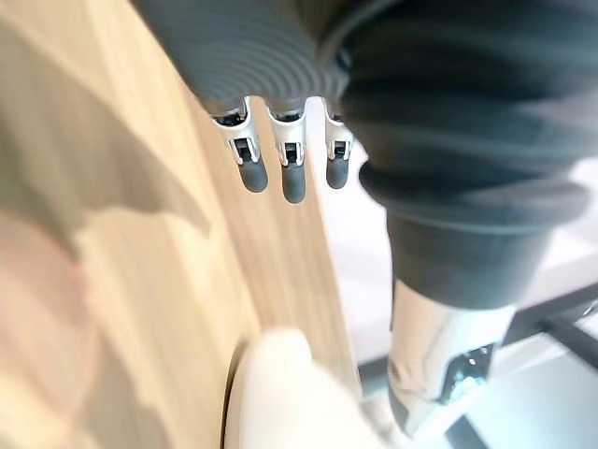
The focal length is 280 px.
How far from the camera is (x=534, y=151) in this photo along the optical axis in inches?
1.73

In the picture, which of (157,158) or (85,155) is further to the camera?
(157,158)

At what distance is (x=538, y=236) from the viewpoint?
47 millimetres

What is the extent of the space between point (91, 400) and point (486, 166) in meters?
0.09

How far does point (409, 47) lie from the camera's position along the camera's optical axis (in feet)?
0.15

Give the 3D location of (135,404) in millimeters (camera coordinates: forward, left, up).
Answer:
(75, 46, -46)

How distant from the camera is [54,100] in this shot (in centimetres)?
6.7

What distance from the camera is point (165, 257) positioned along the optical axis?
9.8cm

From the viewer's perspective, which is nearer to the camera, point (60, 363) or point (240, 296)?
point (60, 363)

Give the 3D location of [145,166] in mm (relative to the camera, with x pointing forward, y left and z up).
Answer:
(98, 56, 23)

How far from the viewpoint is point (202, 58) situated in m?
0.06

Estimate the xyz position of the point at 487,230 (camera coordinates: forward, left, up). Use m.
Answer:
(0.048, -0.031, 0.000)

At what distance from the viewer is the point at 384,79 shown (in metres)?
0.05

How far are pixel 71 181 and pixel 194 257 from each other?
57mm

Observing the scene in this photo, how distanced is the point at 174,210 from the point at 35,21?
2.44 inches

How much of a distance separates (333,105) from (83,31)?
0.247 feet

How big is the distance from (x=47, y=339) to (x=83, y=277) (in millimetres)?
16

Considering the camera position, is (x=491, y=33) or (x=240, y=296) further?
(x=240, y=296)

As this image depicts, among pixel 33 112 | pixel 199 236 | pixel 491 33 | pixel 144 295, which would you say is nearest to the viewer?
pixel 491 33

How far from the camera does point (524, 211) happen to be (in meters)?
0.04

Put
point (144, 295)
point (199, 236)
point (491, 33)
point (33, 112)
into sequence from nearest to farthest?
point (491, 33)
point (33, 112)
point (144, 295)
point (199, 236)

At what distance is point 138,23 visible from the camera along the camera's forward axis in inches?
4.34

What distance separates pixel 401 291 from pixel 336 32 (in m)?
0.06
